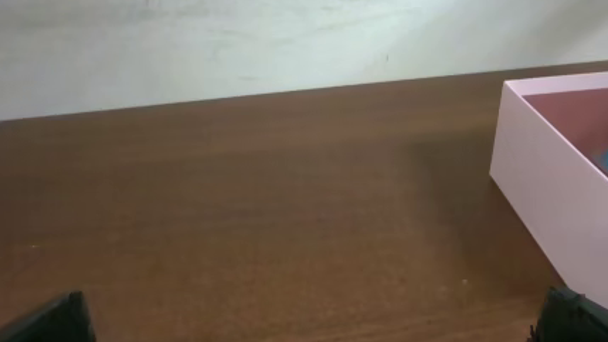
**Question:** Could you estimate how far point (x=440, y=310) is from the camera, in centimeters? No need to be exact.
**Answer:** 30 centimeters

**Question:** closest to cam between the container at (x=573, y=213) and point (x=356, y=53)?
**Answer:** The container at (x=573, y=213)

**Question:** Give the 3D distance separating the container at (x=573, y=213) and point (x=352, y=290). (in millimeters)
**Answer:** 154 millimeters

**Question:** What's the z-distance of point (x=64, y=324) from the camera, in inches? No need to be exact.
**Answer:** 3 inches

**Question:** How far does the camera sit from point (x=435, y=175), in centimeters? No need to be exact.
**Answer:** 43 centimeters

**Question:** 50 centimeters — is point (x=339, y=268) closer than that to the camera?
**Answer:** Yep

